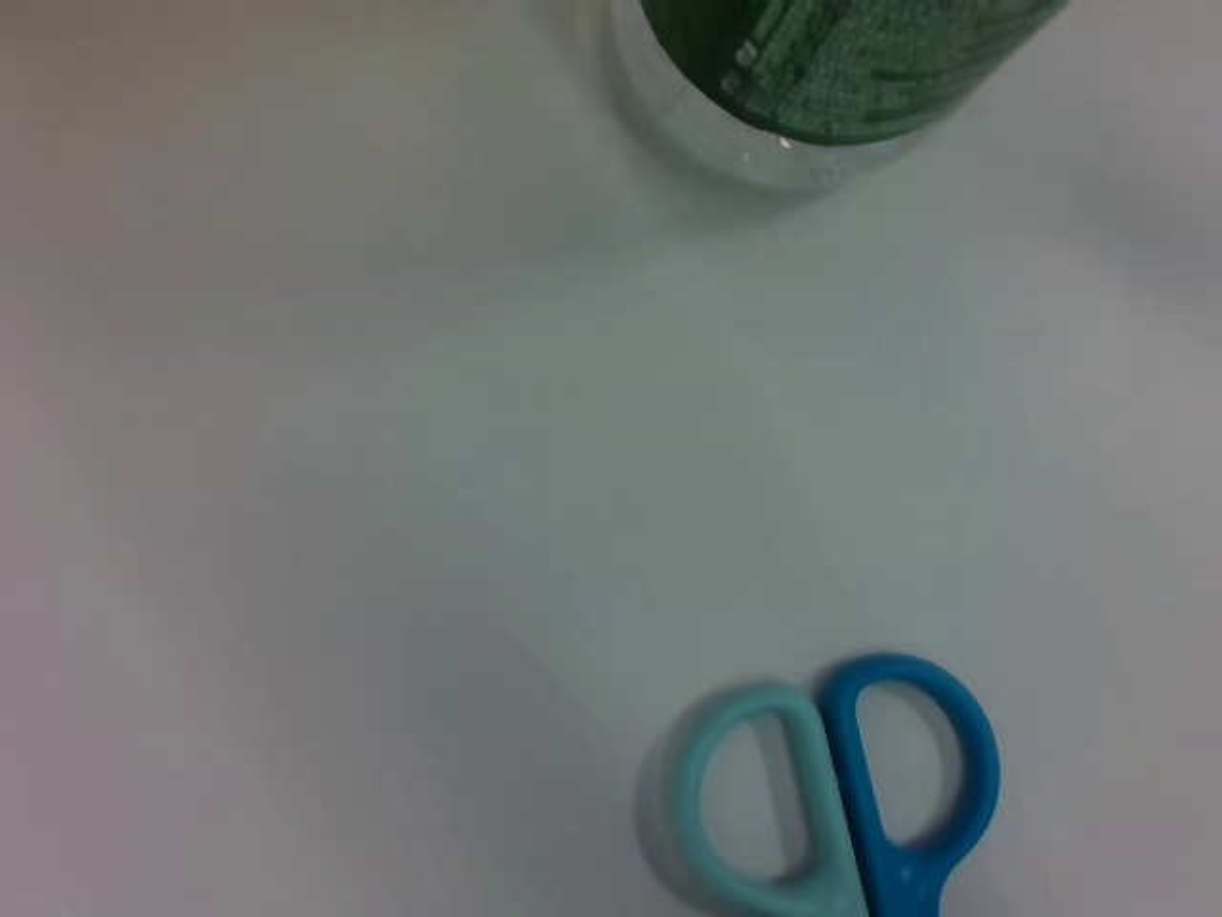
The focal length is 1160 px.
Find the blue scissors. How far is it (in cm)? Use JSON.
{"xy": [860, 877], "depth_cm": 18.3}
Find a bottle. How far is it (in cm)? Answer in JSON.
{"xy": [787, 94], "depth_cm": 15.5}
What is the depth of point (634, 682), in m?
0.185
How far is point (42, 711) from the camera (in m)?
0.174
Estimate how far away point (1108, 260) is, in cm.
20.1
